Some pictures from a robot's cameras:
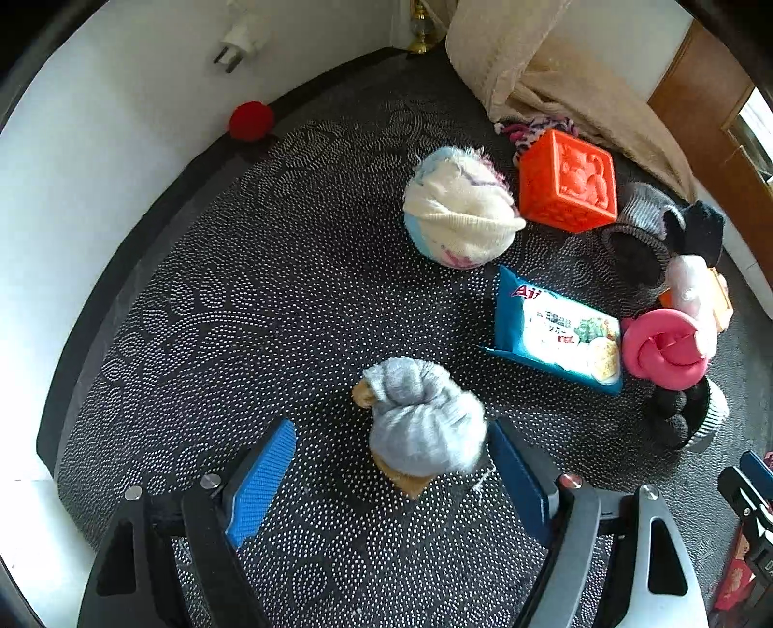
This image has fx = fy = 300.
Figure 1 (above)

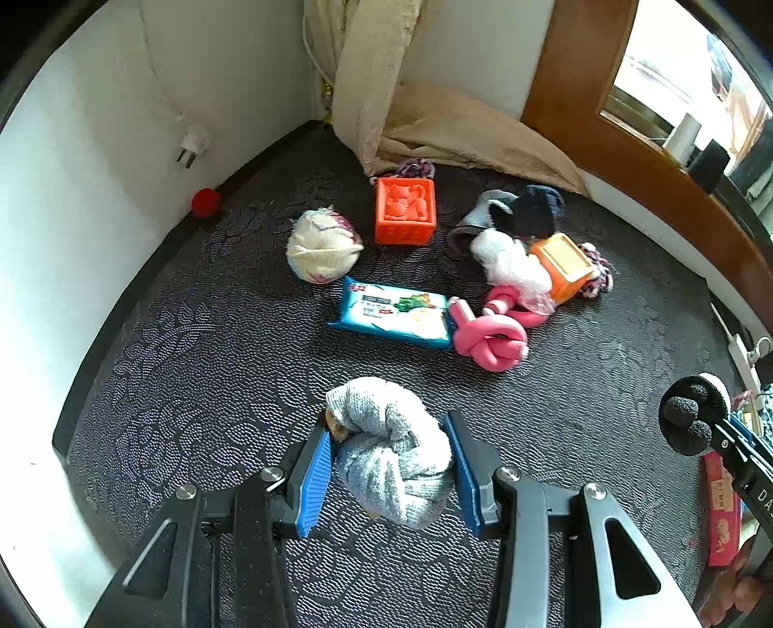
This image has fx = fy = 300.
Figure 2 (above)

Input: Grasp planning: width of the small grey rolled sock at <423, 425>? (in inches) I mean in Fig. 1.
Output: 1.8 inches.
